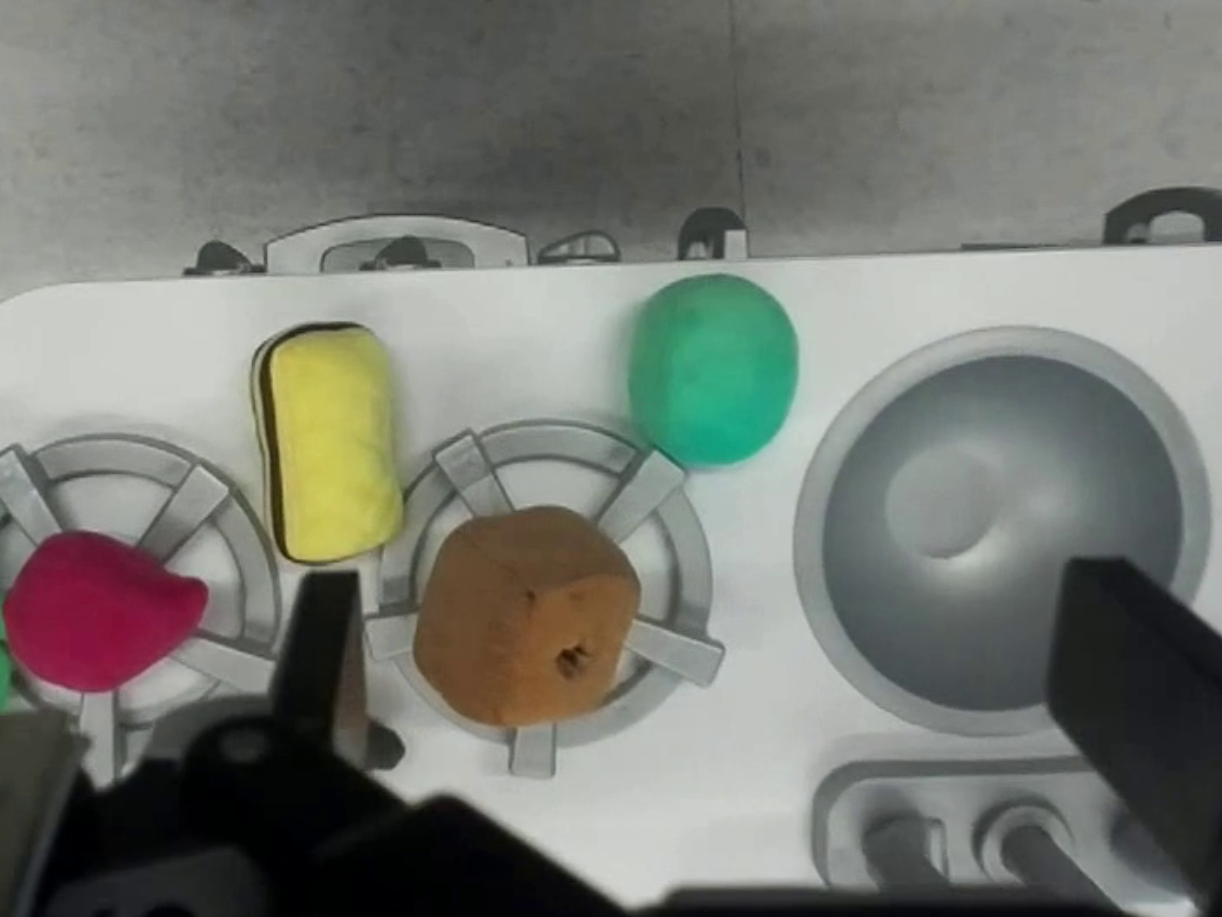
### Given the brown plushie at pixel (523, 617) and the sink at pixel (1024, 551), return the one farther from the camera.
sink

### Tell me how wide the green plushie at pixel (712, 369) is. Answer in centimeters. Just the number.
6.4

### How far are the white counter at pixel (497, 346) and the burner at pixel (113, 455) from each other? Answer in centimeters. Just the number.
16.1

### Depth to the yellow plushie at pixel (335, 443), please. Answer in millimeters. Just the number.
475

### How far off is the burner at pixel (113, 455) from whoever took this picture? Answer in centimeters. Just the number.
51.3

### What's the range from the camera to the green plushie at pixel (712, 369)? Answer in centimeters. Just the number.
48.2

